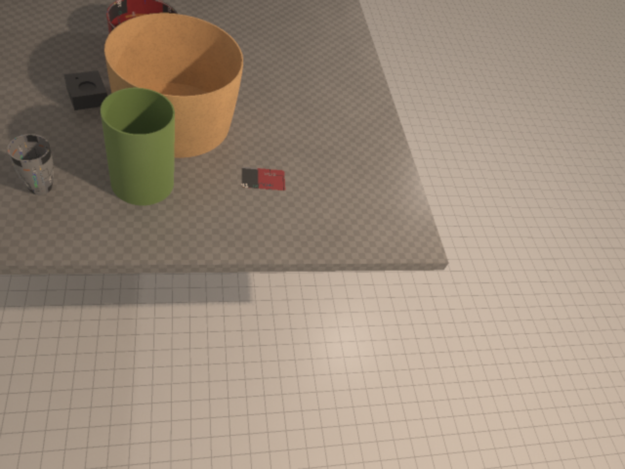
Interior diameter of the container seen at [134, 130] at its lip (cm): 10.8
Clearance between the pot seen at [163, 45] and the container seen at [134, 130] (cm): 0.7
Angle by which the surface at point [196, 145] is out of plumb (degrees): 6
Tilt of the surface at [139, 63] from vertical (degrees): 5
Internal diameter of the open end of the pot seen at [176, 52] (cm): 24.1
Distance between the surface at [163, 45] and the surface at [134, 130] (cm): 24.5
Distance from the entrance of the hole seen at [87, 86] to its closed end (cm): 0.6
